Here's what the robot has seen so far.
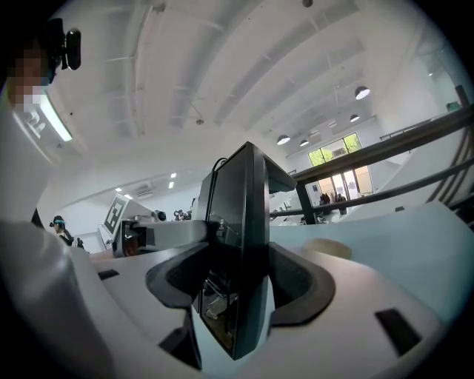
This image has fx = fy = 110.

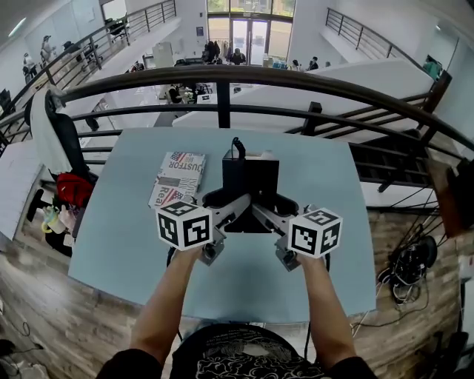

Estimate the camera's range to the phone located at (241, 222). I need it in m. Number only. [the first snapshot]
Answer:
0.07
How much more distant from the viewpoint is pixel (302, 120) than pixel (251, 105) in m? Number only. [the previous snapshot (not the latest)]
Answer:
0.91
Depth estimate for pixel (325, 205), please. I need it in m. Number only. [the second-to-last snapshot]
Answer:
0.54
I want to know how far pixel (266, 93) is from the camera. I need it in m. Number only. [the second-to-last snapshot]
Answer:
2.95
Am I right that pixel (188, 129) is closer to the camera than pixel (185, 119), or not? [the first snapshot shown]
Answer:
No
